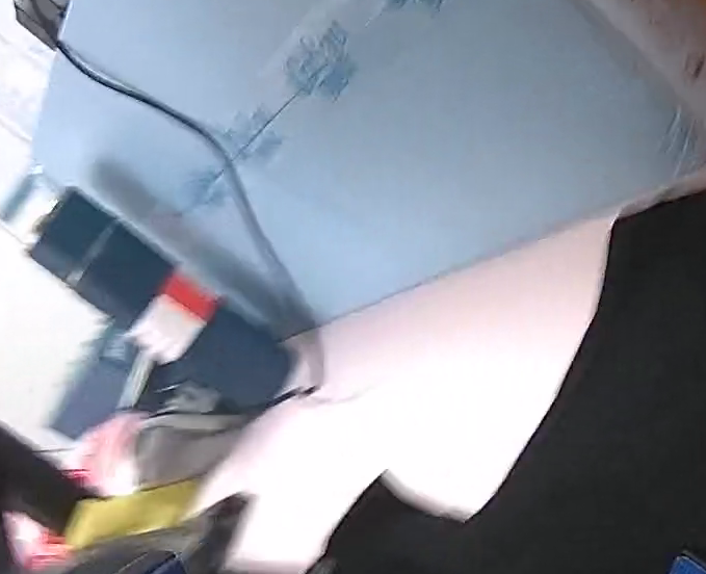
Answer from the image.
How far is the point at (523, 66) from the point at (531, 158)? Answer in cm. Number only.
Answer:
4.9
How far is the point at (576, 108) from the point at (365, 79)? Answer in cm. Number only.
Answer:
9.1
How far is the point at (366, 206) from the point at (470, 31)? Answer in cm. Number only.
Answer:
13.8
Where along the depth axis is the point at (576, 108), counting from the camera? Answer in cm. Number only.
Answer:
28.4
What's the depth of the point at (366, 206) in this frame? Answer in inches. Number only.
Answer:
15.7
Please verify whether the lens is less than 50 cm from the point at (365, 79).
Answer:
yes
